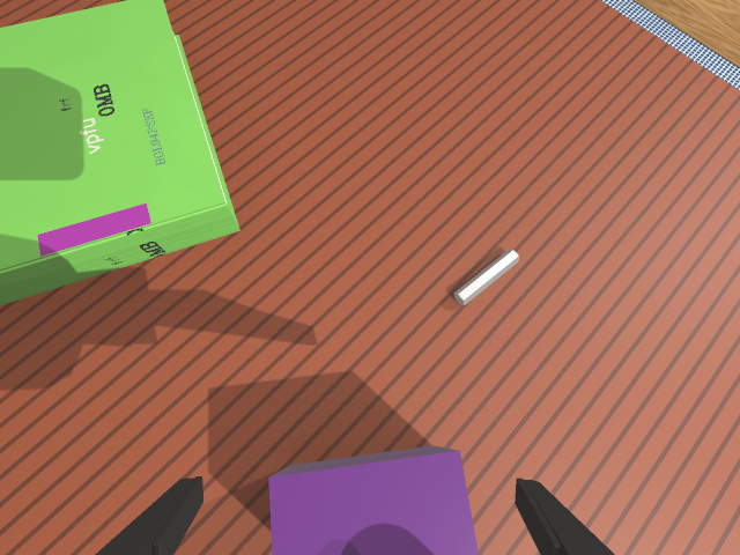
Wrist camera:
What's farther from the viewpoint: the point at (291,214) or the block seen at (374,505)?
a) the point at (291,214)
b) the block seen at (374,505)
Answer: a)
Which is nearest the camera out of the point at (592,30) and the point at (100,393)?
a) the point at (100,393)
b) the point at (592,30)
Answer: a)
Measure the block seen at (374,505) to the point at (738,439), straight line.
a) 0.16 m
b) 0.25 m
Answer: a)
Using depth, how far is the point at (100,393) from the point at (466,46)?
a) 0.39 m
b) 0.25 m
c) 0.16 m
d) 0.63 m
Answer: b)
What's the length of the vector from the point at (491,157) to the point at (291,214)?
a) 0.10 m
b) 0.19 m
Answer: a)
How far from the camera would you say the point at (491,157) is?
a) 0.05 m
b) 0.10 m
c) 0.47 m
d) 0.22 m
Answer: d)
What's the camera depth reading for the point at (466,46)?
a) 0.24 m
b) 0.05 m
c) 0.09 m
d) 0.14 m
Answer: a)
